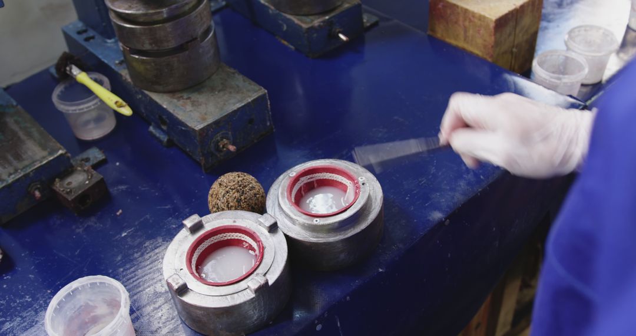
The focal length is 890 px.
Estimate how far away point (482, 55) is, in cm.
127.1
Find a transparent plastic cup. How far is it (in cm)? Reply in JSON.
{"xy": [85, 108], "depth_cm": 119.0}
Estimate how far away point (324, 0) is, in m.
1.284
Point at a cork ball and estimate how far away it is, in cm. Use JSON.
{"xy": [237, 193], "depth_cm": 100.9}
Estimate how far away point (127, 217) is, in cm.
108.9
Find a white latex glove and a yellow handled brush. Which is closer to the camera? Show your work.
White latex glove: at (517, 134), depth ≈ 88.6 cm
Yellow handled brush: at (85, 79), depth ≈ 119.9 cm
Depths: 88.6 < 119.9
Closer: white latex glove
